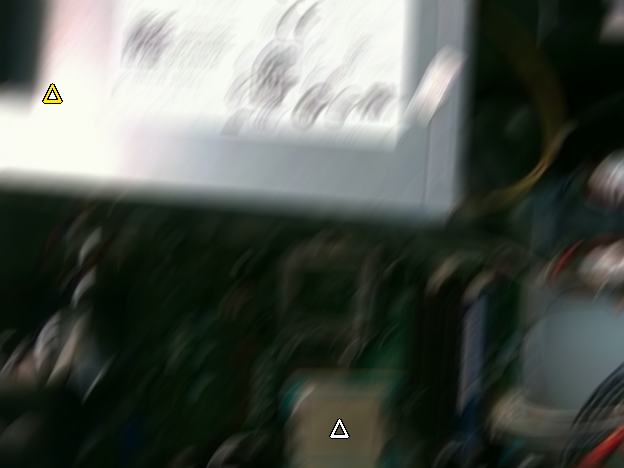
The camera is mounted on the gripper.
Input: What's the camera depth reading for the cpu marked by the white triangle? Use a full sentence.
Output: In camera coordinates, the cpu marked by the white triangle has a depth of 14.2 cm.
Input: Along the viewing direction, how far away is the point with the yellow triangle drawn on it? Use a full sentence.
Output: The scene depth at the point with the yellow triangle drawn on it is 11.3 cm.
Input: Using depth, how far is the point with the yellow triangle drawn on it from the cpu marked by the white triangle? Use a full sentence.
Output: The distance from the point with the yellow triangle drawn on it to the cpu marked by the white triangle is 13.2 cm.
